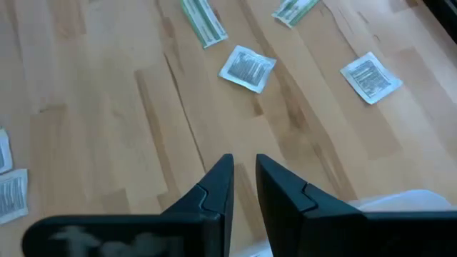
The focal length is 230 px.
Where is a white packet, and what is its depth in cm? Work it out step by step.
Pixel: (248, 67)
Opposite edges: (227, 59), (268, 77)
Span in the image = sqrt((268 - 227)**2 + (77 - 59)**2) = 45 px
Actual span ~ 5.6 cm
Depth = focal length * actual span / span in the image = 230 * 5.6 / 45 = 28.6 cm
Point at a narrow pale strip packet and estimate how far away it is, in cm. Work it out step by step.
Pixel: (207, 26)
Opposite edges: (192, 26), (213, 13)
Span in the image = sqrt((213 - 192)**2 + (26 - 13)**2) = 25 px
Actual span ~ 3.5 cm
Depth = focal length * actual span / span in the image = 230 * 3.5 / 25 = 32.2 cm
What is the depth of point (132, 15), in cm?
31.9
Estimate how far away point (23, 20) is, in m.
0.318
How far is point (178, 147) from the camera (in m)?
0.265
